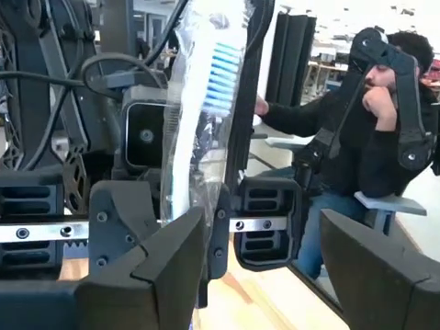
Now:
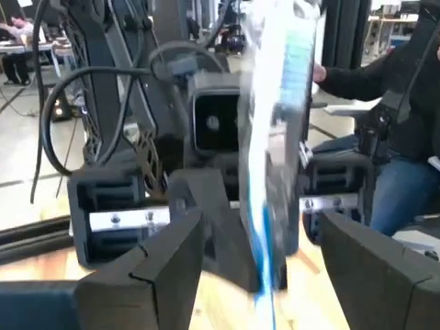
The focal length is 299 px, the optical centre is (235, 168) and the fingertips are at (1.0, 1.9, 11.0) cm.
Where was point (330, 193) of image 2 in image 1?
[260, 216]
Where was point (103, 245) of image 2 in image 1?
[3, 264]
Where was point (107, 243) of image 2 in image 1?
[8, 261]
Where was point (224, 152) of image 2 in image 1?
[156, 167]
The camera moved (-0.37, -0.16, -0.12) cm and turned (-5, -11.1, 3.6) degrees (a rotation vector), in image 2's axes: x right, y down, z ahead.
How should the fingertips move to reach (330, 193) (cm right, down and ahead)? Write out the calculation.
In image 1: (260, 216)
Lens distortion: small
Without the rotation = (260, 216) rotated by (5, 11.1, -3.6) degrees = (322, 187)
Shift in x = 322 - 330 = -8 px, too small to triangulate
Depth by eye ≈ 21.2 cm
Right of the camera = (x - centre x) * depth / focal length = (330 - 235) * 21.2 / 299 = 6.7 cm
Down from the camera = (y - centre y) * depth / focal length = (193 - 168) * 21.2 / 299 = 1.8 cm
Offset = (right, down, depth) - fingertips = (6.7, 1.8, 21.2) - (1.0, 1.9, 11.0) = (5.7, -0.1, 10.2) cm
Is that point where the fingertips would close? no
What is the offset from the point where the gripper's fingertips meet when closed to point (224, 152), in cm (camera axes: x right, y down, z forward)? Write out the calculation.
In image 1: (156, 167)
Lens distortion: small
Without the rotation = (156, 167) rotated by (5, 11.1, -3.6) degrees = (215, 144)
Shift in x = 215 - 224 = -9 px, too small to triangulate
Depth by eye ≈ 20.3 cm
Right of the camera = (x - centre x) * depth / focal length = (224 - 235) * 20.3 / 299 = -0.7 cm
Down from the camera = (y - centre y) * depth / focal length = (152 - 168) * 20.3 / 299 = -1.1 cm
Offset = (right, down, depth) - fingertips = (-0.7, -1.1, 20.3) - (1.0, 1.9, 11.0) = (-1.7, -3.0, 9.3) cm
Is that point where the fingertips would close? no
